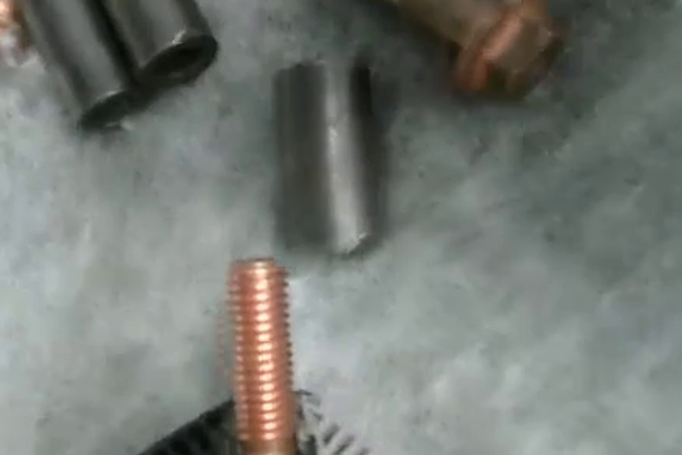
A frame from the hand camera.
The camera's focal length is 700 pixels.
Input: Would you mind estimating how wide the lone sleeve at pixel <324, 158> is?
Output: 0.019 m
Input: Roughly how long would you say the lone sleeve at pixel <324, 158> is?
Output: 0.033 m
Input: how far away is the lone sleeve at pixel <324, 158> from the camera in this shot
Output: 0.122 m
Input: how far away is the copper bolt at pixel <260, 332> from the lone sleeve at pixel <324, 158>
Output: 0.033 m
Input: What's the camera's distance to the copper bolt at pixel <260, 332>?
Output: 0.113 m
